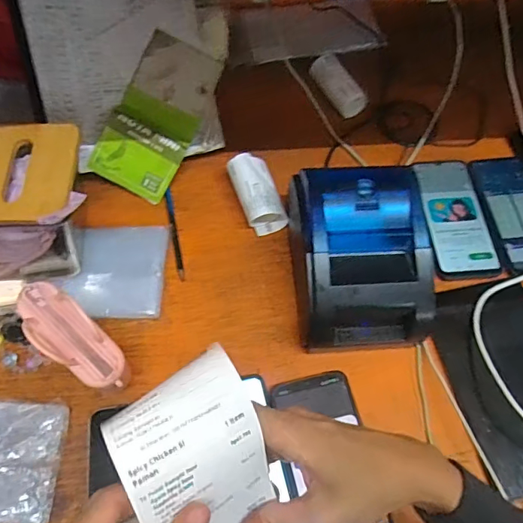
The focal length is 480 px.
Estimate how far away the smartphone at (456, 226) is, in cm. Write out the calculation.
Edges: (443, 162), (471, 275)
Real size parallel to the image plane ≈ 14.0 cm
Apparent size = √((471 − 443)² + (275 − 162)²) = 116 px
Depth = focal length × real size / apparent size = 480 × 14.0 / 116 = 57.9 cm
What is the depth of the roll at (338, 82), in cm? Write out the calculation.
Edges: (316, 58), (360, 113)
Real size parallel to the image plane ≈ 9.5 cm
Apparent size = √((360 − 316)² + (113 − 58)²) = 70 px
Depth = focal length × real size / apparent size = 480 × 9.5 / 70 = 65.1 cm
